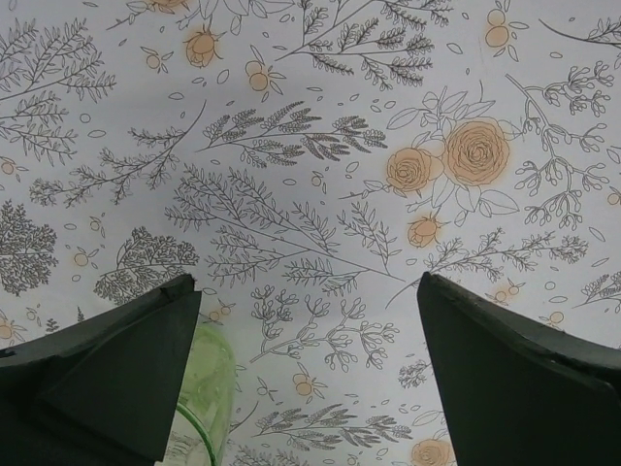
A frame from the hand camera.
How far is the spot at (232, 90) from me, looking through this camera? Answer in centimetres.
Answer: 22.5cm
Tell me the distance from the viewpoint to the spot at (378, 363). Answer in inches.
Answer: 10.1in
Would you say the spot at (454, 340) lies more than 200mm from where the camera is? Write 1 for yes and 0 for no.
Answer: 0
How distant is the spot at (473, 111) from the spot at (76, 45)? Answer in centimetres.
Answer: 23.8cm
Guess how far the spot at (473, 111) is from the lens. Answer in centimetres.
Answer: 22.2cm
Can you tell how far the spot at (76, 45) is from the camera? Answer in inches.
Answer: 8.8in
